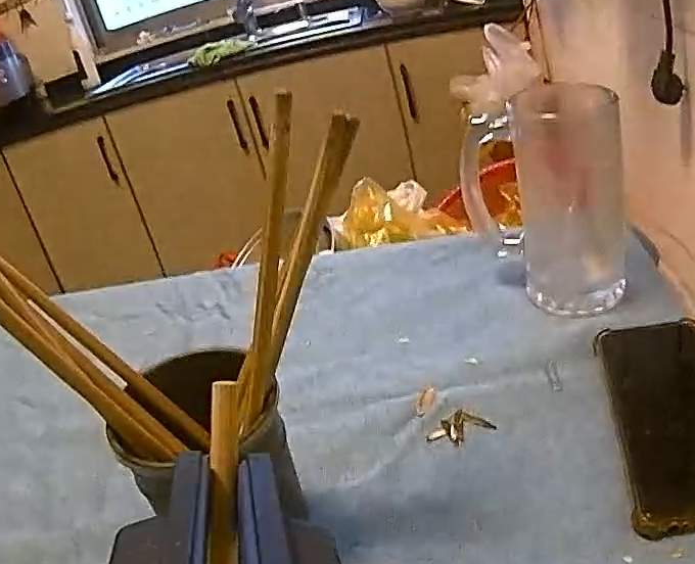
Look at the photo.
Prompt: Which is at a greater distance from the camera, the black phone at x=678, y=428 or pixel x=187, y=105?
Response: Pixel x=187, y=105 is farther.

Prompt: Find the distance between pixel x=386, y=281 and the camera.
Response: It's about 53.2 cm away.

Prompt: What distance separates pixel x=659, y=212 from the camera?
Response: Close to 73.1 cm.

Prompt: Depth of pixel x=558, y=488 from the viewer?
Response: About 31.4 cm from the camera.

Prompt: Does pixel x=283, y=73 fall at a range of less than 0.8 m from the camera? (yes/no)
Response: no

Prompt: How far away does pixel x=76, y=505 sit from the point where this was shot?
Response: Somewhere near 35.8 cm.

